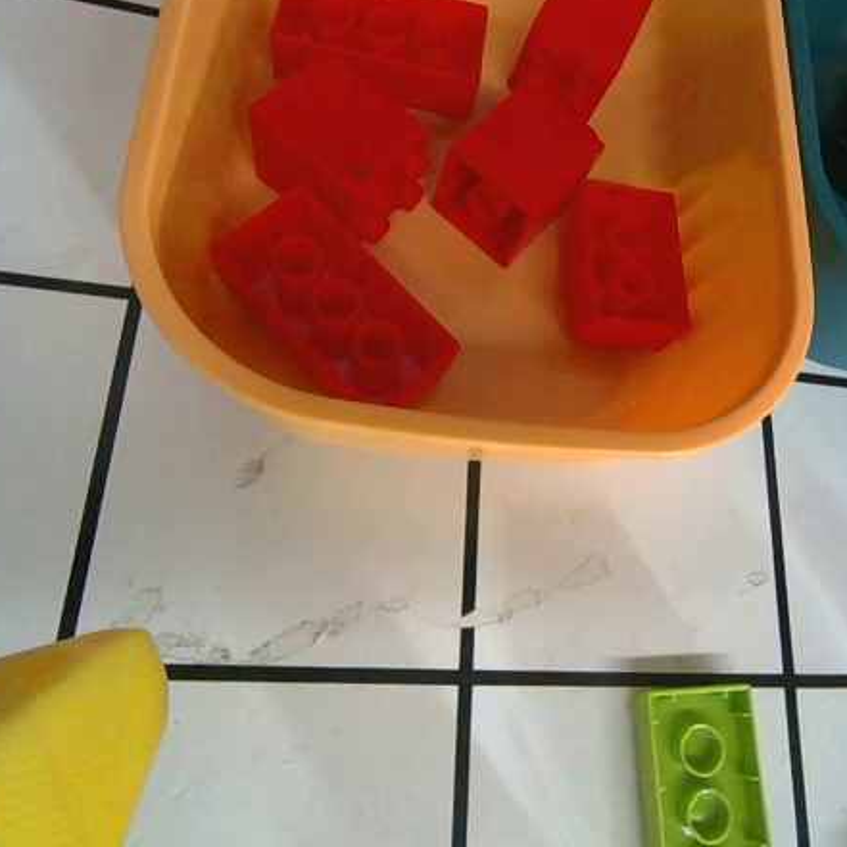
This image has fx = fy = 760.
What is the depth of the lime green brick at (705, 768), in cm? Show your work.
Real size ≈ 3.3 cm
Edge pixels: (640, 772), (759, 765)
Apparent size = √((759 − 640)² + (772 − 765)²) = 119 px
Depth = focal length × real size / apparent size = 760 × 3.3 / 119 = 21.1 cm
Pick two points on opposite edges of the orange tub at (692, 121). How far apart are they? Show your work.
Real size ≈ 16.4 cm
Edge pixels: (123, 192), (801, 192)
Apparent size = 801 − 123 = 678 px
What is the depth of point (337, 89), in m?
0.21
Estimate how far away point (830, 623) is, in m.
0.24
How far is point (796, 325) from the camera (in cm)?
18.9
